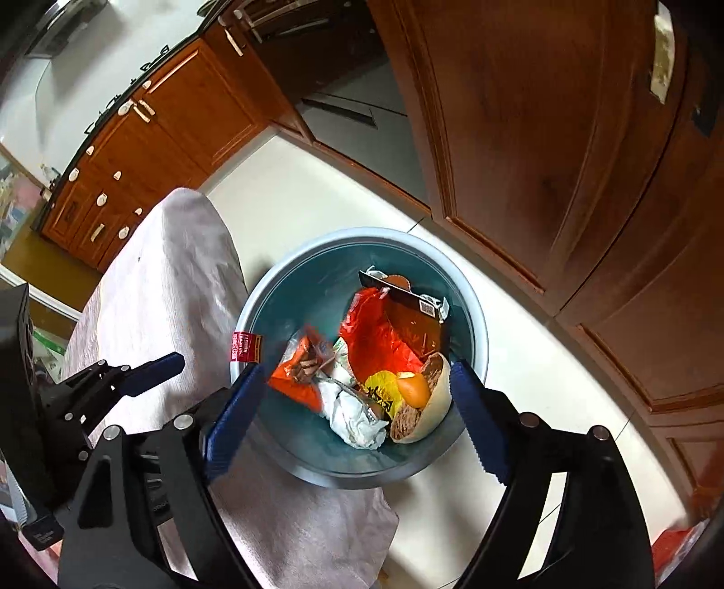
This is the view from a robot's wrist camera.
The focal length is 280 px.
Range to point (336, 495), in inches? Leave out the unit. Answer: 9.4
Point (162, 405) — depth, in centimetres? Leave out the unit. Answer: 19.6
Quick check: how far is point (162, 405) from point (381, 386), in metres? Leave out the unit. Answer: 0.228
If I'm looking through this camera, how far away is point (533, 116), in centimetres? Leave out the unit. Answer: 20.8
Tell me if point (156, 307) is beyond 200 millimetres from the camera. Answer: yes
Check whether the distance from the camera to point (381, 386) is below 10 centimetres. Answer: no
